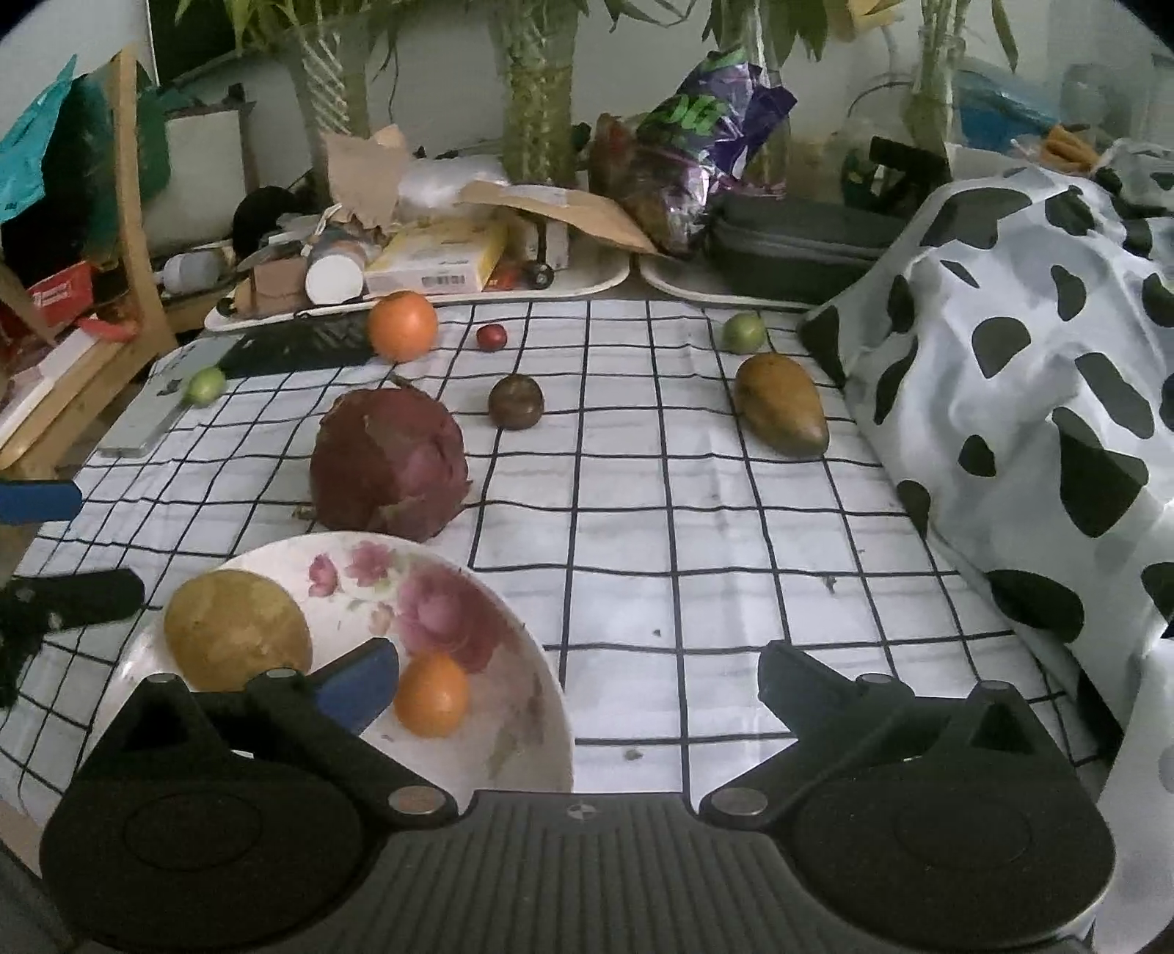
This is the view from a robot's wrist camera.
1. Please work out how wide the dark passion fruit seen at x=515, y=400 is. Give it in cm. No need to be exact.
3 centimetres
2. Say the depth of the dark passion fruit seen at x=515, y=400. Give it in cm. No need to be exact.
31 centimetres
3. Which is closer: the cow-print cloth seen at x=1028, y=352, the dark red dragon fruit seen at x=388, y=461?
the dark red dragon fruit
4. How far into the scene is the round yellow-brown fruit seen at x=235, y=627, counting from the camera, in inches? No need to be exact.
6 inches
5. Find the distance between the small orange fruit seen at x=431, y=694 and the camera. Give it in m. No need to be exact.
0.17 metres
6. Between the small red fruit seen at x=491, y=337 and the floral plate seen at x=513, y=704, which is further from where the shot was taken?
the small red fruit
